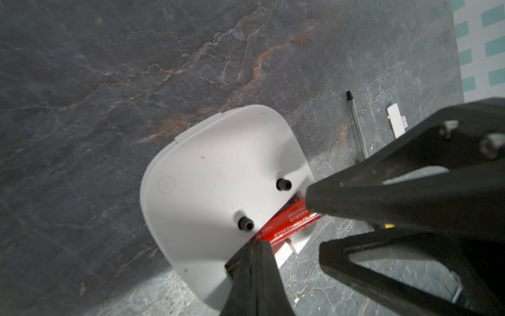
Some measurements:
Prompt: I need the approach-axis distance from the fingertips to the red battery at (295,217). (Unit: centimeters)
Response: 1.4

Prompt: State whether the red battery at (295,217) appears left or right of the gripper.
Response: right

